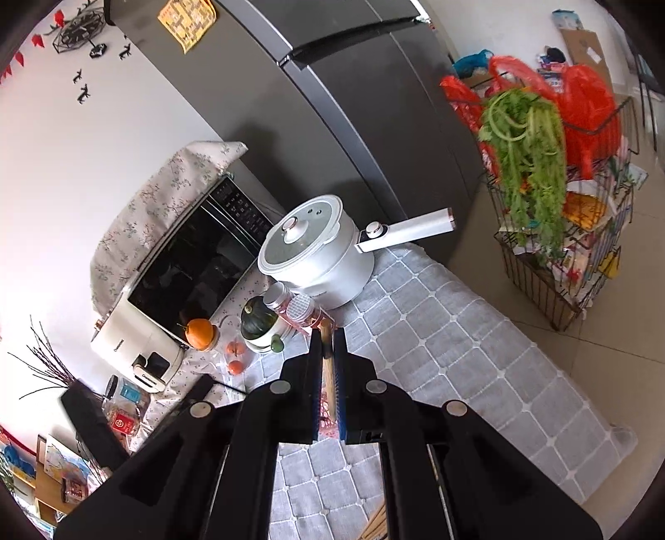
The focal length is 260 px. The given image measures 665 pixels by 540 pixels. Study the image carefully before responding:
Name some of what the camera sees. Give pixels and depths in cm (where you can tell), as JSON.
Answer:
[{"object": "wooden stick", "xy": [329, 374]}, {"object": "grey checked tablecloth", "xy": [457, 353], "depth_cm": 36.9}]

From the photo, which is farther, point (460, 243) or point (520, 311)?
point (460, 243)

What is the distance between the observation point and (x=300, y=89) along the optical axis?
1.530ft

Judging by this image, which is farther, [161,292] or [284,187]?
[284,187]

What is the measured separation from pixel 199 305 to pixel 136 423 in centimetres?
55.6

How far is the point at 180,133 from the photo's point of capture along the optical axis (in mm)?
765

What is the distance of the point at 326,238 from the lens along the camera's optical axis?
1.559 feet

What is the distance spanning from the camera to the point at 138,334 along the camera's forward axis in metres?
0.615

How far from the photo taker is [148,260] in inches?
21.85

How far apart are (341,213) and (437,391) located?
1.225 feet

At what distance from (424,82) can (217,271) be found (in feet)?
2.967

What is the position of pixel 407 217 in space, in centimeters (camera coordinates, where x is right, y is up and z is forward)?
(21.2, 15.2, 64.8)

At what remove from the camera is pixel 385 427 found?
0.210ft

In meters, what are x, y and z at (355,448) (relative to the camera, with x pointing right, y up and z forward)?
(0.046, -0.296, 0.361)

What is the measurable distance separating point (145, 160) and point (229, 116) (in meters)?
0.375

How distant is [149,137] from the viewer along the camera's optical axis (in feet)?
2.278

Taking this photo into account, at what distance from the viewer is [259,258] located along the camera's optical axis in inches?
23.34

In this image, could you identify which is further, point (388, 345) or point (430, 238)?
point (430, 238)
